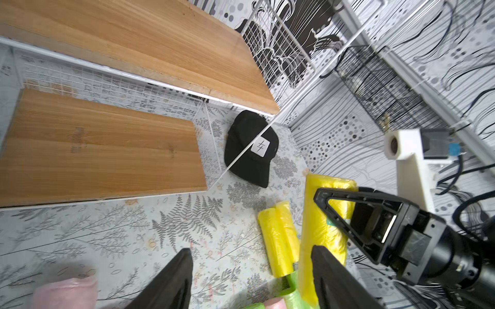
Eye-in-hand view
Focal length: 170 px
Up or down in the image: which way must the yellow roll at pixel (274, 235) move to reach the black cap at pixel (251, 166)? -> up
Hey, quick question: would the yellow roll be narrow enough for the gripper if the fingers open to 9 centimeters? Return a boolean. -> true
